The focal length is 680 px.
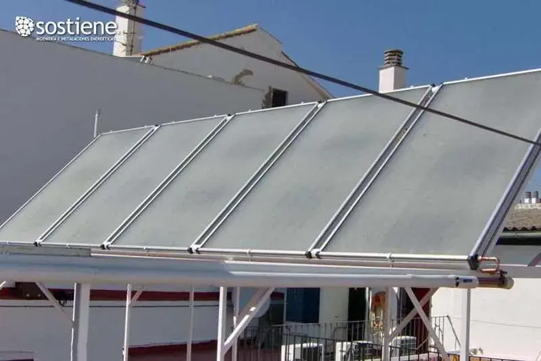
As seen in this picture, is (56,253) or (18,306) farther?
(18,306)

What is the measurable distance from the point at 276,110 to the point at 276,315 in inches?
205

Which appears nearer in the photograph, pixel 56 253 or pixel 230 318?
pixel 56 253

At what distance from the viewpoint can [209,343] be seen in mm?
9891

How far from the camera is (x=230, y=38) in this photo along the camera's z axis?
2116 centimetres

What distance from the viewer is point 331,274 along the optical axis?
3684 millimetres

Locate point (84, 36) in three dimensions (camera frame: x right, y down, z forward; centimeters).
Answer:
(-541, -416, 1973)

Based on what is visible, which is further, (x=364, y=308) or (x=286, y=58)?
(x=286, y=58)

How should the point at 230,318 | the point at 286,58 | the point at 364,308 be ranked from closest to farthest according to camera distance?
the point at 230,318, the point at 364,308, the point at 286,58

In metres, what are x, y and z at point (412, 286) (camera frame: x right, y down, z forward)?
(0.84, 0.63, 4.05)

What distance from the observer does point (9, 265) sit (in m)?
2.64

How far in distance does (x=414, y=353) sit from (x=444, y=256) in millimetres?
6797

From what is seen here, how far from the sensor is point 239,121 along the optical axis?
8148 millimetres

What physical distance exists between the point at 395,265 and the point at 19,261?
8.17 ft

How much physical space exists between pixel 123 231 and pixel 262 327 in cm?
442

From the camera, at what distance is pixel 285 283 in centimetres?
348

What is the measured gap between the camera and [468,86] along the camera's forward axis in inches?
239

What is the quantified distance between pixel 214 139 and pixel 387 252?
12.3 feet

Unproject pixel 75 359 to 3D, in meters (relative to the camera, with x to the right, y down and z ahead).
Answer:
(-0.86, 0.78, 2.98)

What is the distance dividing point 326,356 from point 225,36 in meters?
12.8

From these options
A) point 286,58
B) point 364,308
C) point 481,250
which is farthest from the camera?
point 286,58

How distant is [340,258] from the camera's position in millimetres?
4594

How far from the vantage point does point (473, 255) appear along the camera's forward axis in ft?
13.6
